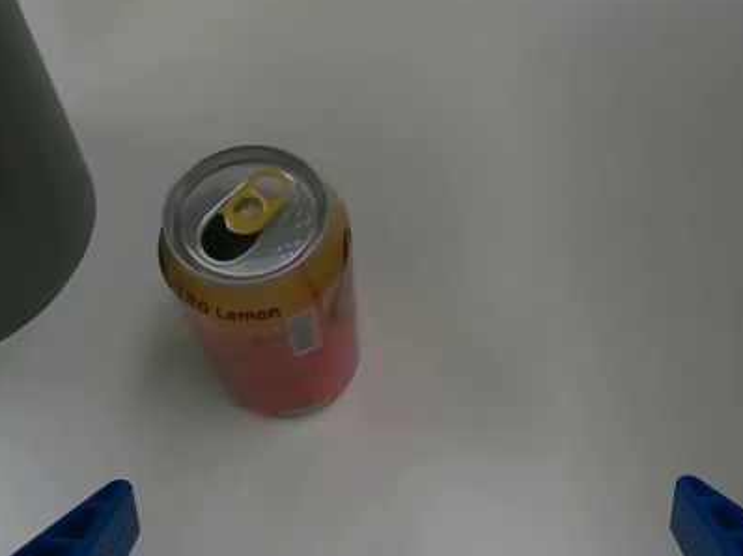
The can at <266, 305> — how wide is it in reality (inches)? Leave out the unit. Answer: 2.4
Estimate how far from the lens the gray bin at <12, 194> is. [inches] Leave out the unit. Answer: 12.0
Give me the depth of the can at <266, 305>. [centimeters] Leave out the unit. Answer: 23.8
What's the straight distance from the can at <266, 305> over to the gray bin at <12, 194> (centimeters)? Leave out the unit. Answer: 14.4
